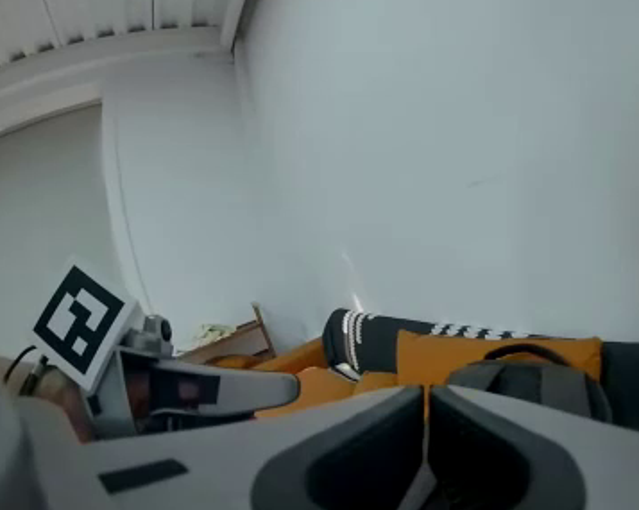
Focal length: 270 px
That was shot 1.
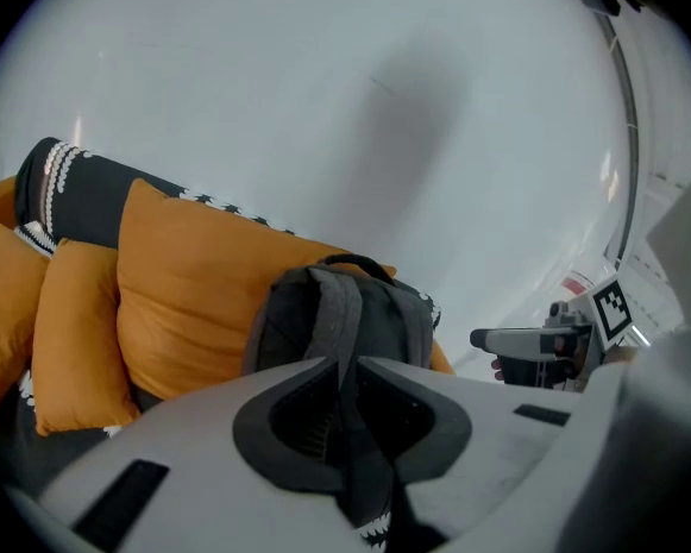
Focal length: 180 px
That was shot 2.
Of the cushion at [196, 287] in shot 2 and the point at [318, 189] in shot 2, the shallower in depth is the cushion at [196, 287] in shot 2.
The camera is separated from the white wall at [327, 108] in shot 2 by 279 mm.
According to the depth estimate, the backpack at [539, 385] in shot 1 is 272 mm from the camera.
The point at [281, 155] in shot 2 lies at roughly 318 mm from the camera.
